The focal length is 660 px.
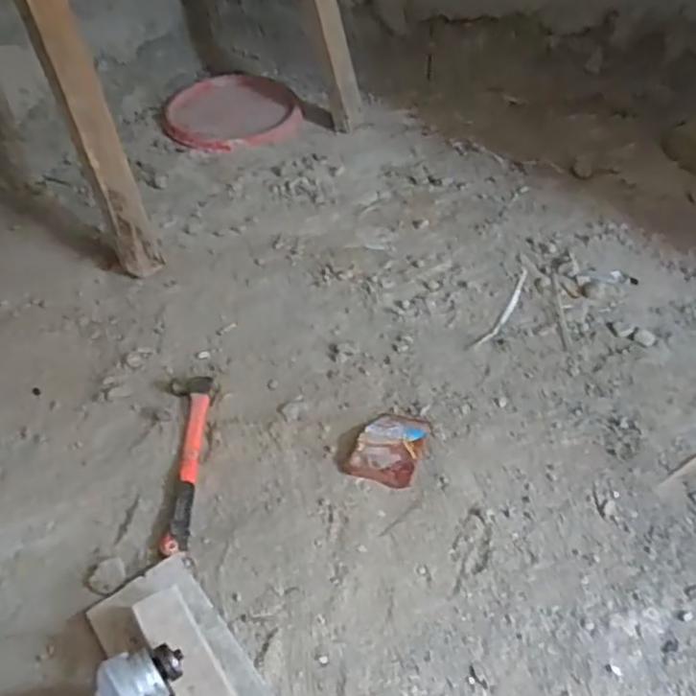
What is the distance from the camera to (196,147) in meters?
1.365

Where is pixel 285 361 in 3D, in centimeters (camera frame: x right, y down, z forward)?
(-8.4, 1.9, 88.2)

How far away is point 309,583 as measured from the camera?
0.646 metres

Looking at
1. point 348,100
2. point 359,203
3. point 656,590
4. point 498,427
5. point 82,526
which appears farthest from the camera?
point 348,100

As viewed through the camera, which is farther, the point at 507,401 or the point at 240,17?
the point at 240,17

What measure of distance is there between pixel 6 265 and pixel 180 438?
0.563 meters

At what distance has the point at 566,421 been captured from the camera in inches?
31.35

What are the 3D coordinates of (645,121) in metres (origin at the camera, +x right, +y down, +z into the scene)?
(0.603, -0.460, 1.329)

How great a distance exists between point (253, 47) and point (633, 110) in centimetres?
88.7

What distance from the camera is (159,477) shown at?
2.461 feet

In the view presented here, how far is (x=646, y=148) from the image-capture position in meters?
1.255

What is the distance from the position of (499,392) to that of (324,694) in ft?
1.365

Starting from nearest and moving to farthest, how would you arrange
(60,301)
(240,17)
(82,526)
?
(82,526)
(60,301)
(240,17)

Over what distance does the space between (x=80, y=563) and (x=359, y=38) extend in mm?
1220

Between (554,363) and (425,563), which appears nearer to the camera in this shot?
(425,563)

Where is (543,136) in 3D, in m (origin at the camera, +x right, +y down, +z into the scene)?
(0.390, -0.422, 1.309)

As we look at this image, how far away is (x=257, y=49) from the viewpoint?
1597 millimetres

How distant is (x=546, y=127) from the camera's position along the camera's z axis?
1325mm

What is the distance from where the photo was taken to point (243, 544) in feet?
2.242

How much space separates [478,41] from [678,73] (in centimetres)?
39.3

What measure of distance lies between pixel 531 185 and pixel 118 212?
0.715m

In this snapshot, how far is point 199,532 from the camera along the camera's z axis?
0.696m

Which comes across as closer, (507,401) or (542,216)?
(507,401)
